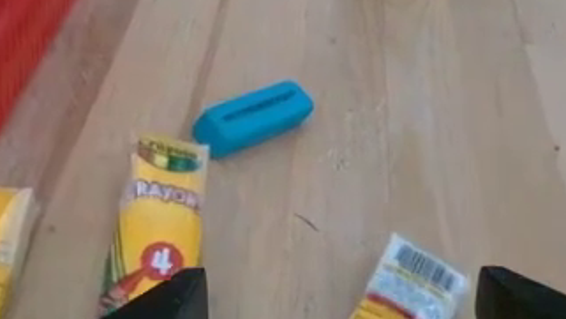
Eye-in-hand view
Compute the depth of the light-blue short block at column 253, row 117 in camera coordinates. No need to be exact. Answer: About 263mm.
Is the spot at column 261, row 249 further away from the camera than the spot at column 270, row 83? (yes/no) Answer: No.
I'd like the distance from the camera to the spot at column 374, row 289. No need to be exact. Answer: About 205mm.
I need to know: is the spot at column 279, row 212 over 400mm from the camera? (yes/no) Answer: No.
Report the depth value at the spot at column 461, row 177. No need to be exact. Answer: About 279mm.
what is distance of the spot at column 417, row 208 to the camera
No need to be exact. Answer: About 259mm.
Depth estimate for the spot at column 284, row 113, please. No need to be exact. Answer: About 269mm.
